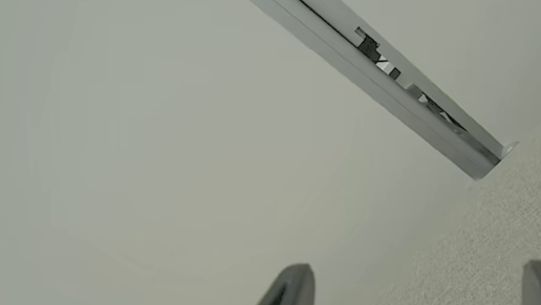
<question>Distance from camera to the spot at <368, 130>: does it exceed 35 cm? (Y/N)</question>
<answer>Y.</answer>
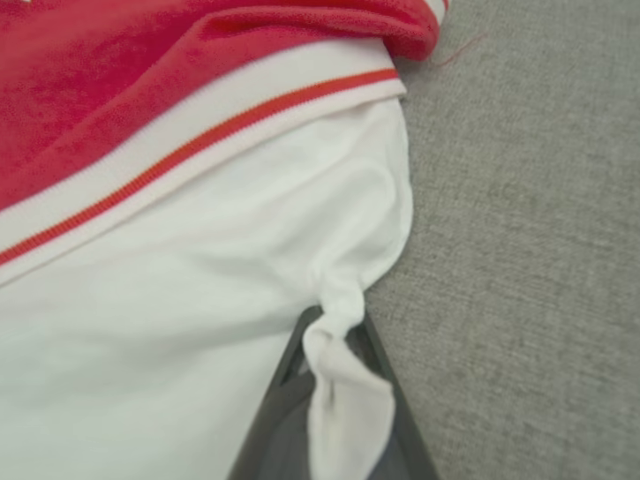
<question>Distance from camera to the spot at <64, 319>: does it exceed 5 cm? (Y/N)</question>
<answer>Y.</answer>
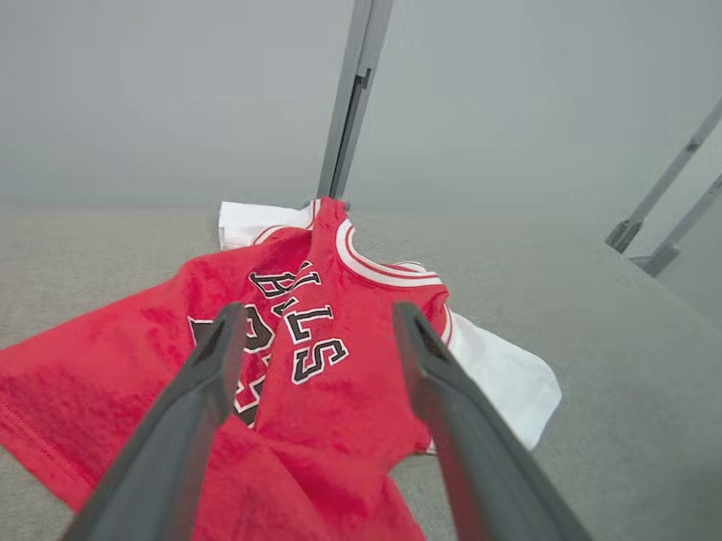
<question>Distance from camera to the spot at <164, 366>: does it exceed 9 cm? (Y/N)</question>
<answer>Y.</answer>
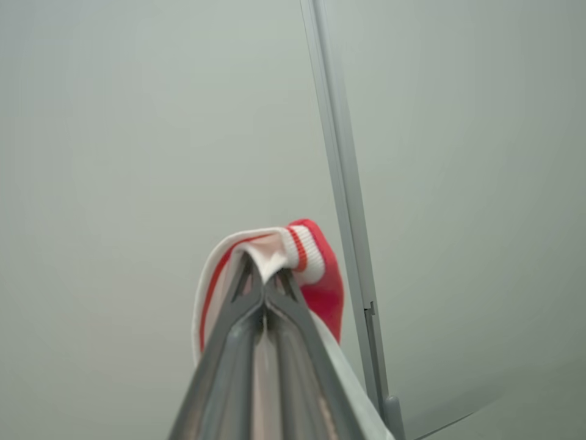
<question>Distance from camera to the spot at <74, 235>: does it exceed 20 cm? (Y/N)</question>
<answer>Y.</answer>
